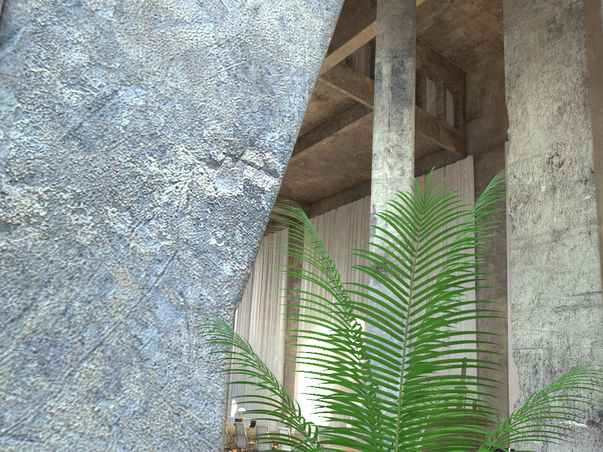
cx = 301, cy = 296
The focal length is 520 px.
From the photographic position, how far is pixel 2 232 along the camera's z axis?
1.05 m

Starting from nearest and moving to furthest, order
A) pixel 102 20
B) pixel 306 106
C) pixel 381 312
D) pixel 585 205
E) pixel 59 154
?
pixel 381 312 → pixel 59 154 → pixel 102 20 → pixel 306 106 → pixel 585 205

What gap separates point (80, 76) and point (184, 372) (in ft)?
2.39

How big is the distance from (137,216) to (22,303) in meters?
0.32

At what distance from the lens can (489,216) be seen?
14.0 meters

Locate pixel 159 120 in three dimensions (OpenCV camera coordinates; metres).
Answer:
(-0.36, -0.44, 1.30)

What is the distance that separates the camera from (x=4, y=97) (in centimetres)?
109

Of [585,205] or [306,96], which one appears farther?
[585,205]

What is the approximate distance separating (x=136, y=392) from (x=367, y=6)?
19.5 ft

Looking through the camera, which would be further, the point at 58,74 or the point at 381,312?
the point at 58,74

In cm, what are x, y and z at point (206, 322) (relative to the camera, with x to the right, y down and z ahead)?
(-24, 7, 131)

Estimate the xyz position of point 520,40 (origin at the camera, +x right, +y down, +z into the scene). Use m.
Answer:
(1.73, -2.03, 4.10)

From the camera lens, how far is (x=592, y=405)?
3.22 m

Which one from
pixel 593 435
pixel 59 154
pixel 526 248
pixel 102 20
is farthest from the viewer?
pixel 526 248

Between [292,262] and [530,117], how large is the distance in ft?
56.6

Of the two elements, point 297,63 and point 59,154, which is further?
point 297,63

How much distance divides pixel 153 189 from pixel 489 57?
53.1 ft

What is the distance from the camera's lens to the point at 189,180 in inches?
52.5

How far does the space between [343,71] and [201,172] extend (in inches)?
473

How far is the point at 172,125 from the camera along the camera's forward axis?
1.32 meters

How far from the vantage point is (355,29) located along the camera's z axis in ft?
19.5

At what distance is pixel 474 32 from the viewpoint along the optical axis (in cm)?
1390

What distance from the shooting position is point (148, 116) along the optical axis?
128 centimetres
